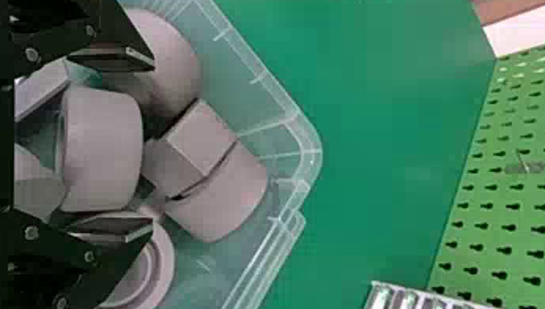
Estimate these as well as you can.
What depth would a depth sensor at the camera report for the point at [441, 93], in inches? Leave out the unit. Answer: 30.0
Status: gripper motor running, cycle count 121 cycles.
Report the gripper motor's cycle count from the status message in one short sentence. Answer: The cycle count is 121 cycles.
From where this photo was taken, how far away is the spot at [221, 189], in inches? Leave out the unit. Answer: 12.3
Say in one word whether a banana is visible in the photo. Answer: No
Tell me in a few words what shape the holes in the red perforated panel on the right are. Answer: The panel is green; keyhole-shaped holes.
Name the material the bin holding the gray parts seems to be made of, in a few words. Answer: Clear plastic.
